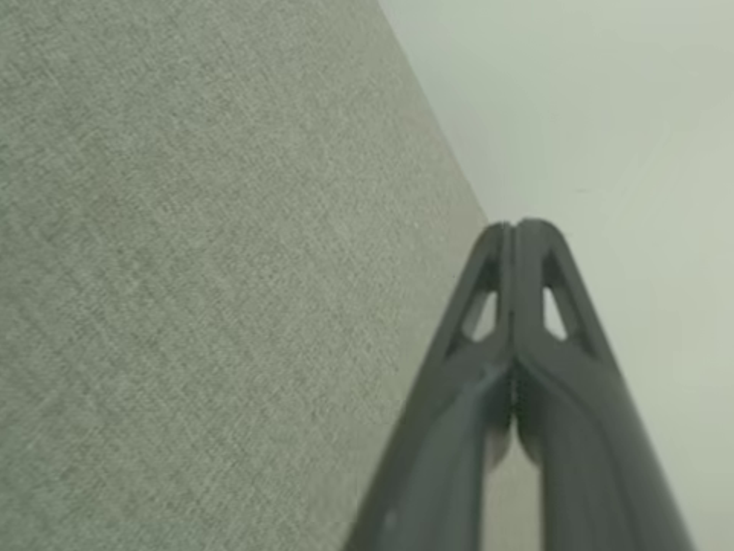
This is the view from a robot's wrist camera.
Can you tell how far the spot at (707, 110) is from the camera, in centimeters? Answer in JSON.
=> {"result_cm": 55.3}
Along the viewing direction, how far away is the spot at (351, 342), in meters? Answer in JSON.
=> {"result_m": 0.289}
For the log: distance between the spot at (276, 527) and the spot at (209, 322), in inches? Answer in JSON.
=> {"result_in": 2.4}
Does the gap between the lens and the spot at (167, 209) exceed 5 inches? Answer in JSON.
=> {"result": true}
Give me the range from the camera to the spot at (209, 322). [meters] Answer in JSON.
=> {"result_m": 0.223}
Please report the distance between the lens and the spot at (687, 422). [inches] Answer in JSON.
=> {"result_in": 27.9}
